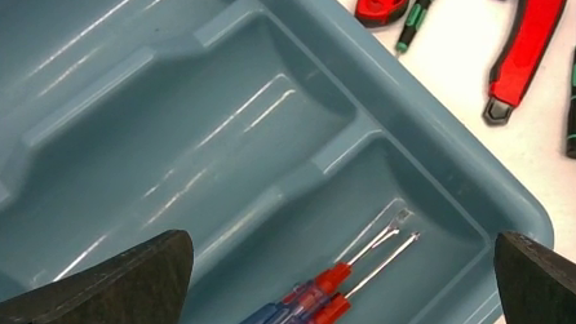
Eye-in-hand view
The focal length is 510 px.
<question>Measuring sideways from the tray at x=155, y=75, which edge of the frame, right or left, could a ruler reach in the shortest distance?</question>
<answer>left</answer>
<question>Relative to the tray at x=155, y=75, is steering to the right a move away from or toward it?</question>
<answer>away from</answer>
